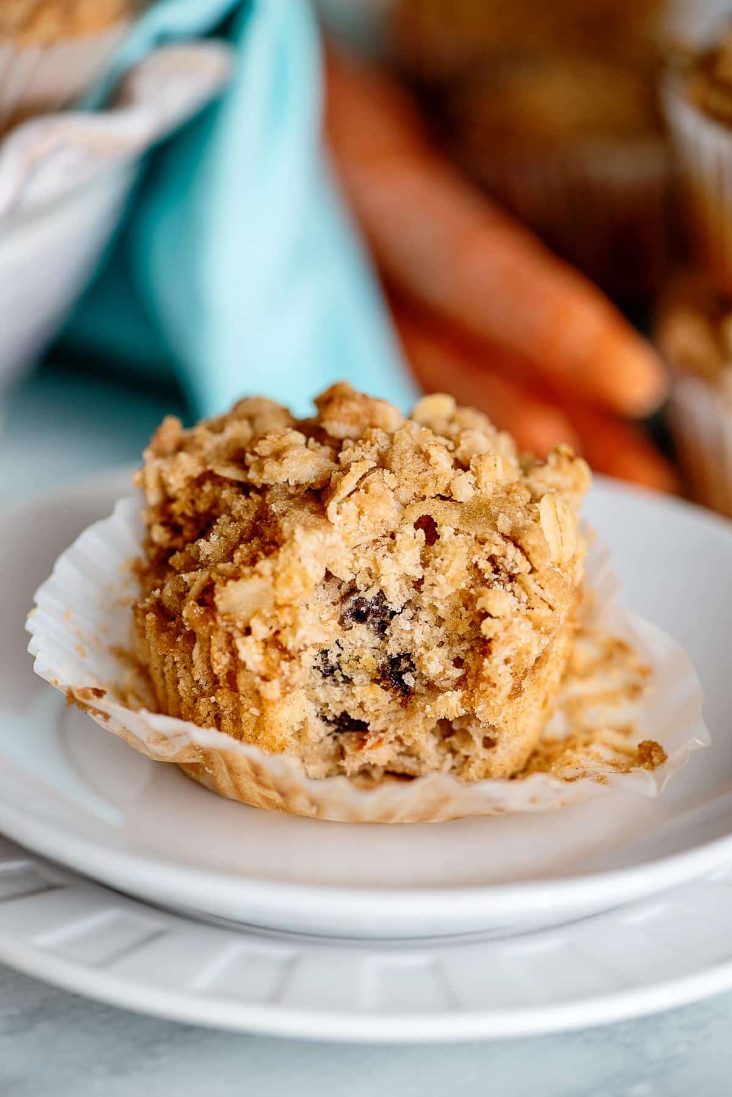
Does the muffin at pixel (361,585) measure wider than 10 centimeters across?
No
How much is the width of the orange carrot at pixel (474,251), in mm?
That'd be about 31 millimeters.
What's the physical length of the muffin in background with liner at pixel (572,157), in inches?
Maybe 3.1 inches.
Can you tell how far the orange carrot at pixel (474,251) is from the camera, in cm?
46.4 centimeters from the camera.
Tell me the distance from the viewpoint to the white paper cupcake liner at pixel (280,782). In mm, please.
It's roughly 258 millimeters from the lens.
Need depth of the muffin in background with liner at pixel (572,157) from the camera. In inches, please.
Maybe 20.1 inches.
